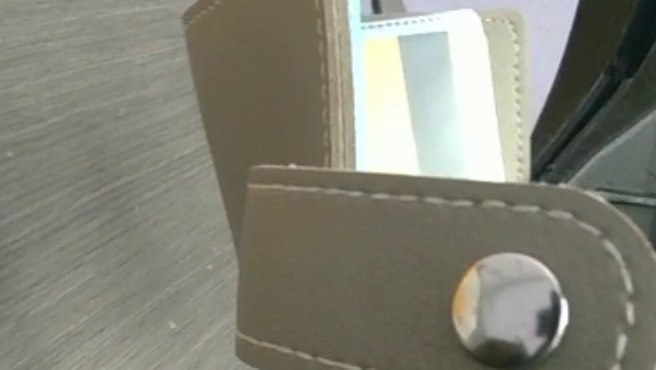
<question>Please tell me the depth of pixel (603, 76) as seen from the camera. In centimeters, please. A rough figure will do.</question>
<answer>23 cm from the camera.</answer>
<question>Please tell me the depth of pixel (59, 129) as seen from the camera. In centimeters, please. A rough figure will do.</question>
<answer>33 cm from the camera.</answer>
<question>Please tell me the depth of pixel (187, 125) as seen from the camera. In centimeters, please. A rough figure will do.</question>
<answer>41 cm from the camera.</answer>
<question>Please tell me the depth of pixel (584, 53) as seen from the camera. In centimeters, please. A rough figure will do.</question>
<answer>24 cm from the camera.</answer>
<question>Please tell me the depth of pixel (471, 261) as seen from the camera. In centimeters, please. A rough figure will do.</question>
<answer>8 cm from the camera.</answer>
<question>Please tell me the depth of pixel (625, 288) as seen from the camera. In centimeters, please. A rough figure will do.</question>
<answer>7 cm from the camera.</answer>
